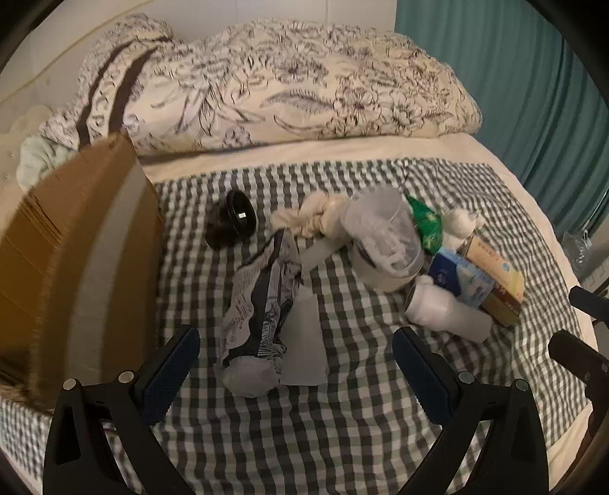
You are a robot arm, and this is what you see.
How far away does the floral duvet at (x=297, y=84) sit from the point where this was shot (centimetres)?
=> 33.8 cm
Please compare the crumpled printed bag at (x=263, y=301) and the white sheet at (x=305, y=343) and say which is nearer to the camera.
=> The crumpled printed bag
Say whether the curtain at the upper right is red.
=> No, the curtain is teal.
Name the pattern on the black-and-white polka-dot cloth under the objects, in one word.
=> Checkered
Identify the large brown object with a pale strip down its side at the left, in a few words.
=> A cardboard box
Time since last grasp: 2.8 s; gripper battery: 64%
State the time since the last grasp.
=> 2.8 s
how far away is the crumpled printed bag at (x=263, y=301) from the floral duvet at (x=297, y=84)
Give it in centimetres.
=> 39.6 cm
